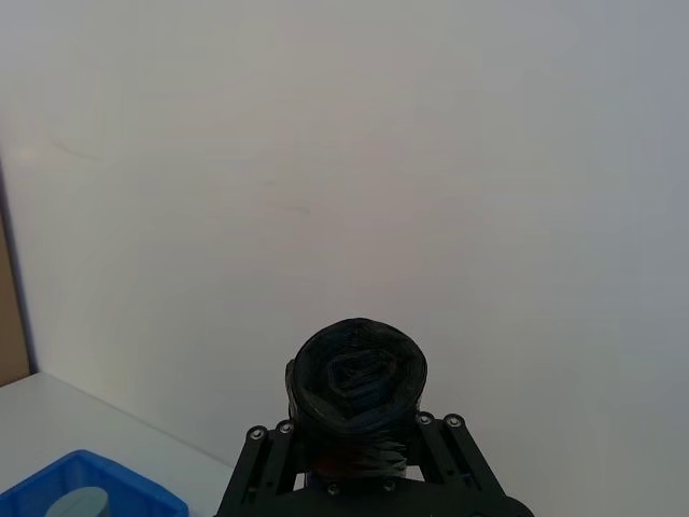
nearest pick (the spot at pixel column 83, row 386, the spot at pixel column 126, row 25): spot at pixel column 126, row 25
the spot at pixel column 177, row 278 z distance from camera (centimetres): 52
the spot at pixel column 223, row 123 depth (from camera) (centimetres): 43
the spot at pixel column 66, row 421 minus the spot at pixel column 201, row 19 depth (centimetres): 21
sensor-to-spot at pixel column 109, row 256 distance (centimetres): 58
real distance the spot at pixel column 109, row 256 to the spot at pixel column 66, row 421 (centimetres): 27
